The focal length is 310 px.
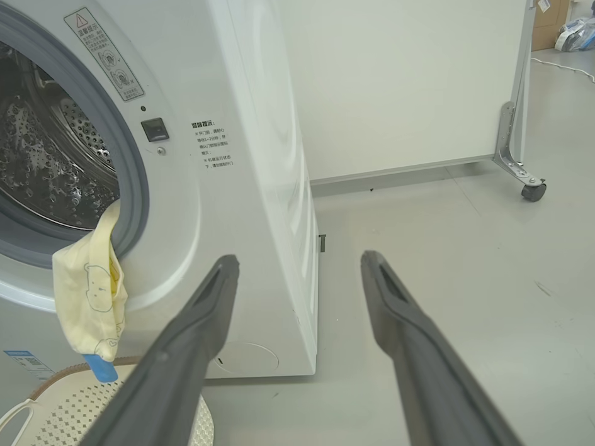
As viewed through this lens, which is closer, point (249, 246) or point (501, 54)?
point (249, 246)

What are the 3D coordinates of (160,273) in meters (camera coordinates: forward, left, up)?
(0.427, 0.187, -0.069)

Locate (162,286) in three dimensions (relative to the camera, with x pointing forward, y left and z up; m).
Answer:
(0.433, 0.188, -0.089)

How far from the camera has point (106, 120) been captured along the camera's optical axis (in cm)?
30.7

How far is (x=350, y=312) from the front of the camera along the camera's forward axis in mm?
659

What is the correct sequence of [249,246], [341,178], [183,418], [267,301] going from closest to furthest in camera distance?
1. [183,418]
2. [249,246]
3. [267,301]
4. [341,178]

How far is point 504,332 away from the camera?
560 mm

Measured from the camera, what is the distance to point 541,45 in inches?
81.80

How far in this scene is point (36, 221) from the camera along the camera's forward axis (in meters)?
0.48

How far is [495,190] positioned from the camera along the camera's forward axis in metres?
0.92

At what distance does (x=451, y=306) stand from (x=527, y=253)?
0.25 meters

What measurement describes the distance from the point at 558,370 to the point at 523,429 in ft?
0.42

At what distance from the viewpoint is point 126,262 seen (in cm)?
42.6

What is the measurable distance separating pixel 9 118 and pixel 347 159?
0.79 m

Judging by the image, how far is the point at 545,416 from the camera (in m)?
0.44

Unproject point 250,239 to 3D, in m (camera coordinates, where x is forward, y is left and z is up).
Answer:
(0.363, 0.054, -0.020)

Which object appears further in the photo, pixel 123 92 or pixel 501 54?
pixel 501 54

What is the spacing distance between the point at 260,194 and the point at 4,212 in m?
0.42

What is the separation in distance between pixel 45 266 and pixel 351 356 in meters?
0.52

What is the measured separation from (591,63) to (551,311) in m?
2.01

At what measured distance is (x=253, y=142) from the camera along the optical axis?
0.31 m

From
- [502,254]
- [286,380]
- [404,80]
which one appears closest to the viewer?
[286,380]

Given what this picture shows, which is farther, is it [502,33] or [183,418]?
[502,33]
